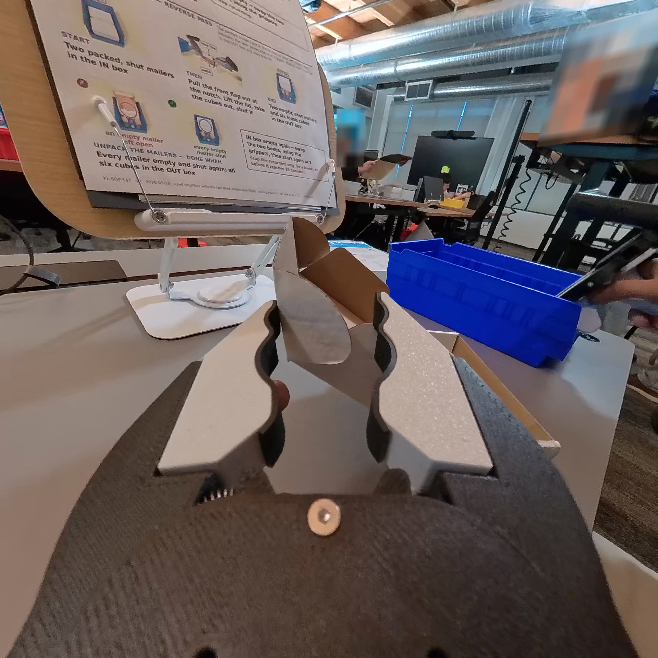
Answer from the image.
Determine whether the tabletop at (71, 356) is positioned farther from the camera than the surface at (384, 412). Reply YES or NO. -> YES
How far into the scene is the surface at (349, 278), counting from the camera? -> I'd say 277mm.
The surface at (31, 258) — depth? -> That's 362mm.
